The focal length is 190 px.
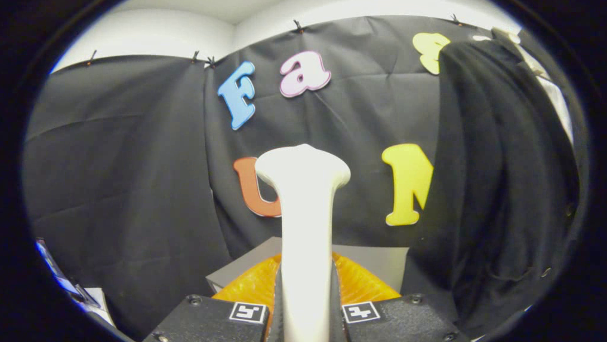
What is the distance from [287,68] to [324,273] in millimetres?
819

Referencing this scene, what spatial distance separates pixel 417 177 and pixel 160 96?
110.5 centimetres

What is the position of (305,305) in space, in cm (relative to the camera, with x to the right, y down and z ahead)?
(0.0, 8.3, 7.9)

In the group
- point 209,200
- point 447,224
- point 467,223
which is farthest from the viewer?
point 209,200

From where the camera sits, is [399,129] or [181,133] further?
[181,133]

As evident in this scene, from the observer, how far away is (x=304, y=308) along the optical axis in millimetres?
77

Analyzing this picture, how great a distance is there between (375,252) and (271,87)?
2.535 ft

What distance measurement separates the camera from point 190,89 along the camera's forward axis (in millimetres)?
762

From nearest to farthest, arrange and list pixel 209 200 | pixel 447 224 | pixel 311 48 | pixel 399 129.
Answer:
pixel 447 224
pixel 399 129
pixel 311 48
pixel 209 200

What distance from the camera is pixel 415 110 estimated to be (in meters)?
0.517

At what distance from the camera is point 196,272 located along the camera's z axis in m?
0.685

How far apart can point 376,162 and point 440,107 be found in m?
0.406

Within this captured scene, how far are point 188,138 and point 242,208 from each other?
17.94 inches

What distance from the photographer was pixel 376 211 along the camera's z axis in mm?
618

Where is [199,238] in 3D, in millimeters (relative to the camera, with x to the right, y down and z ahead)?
(-488, 357, 749)

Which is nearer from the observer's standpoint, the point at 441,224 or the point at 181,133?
the point at 441,224

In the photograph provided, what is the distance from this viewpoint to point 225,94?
2.655 ft

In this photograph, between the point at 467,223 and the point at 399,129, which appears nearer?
the point at 467,223

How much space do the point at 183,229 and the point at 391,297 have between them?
0.884 meters

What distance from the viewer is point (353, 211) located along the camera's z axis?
0.657m

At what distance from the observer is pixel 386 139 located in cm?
57.5

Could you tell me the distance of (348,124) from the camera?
640mm

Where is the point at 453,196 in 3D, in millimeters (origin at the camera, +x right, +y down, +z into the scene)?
(203, 38, 199)
